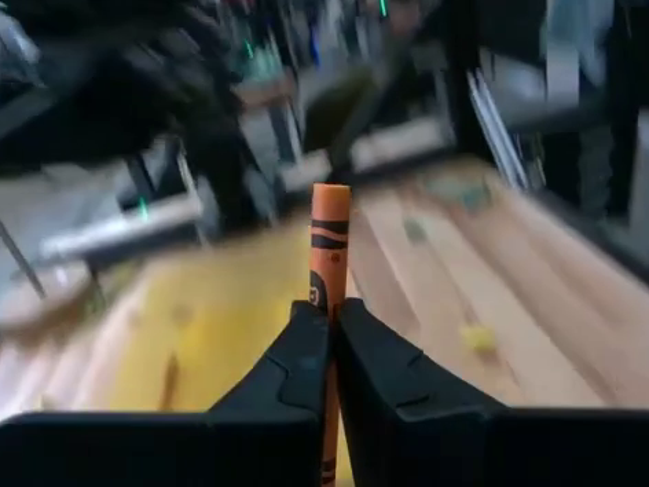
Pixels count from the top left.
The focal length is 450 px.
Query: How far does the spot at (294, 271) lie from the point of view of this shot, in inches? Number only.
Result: 21.3
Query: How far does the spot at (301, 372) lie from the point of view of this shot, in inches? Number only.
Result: 2.7
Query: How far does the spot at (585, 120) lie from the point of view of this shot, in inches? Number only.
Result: 26.1
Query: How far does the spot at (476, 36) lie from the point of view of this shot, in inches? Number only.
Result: 23.3
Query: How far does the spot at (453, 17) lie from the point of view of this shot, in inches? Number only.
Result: 22.8
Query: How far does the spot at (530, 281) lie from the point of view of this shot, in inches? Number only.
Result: 17.0
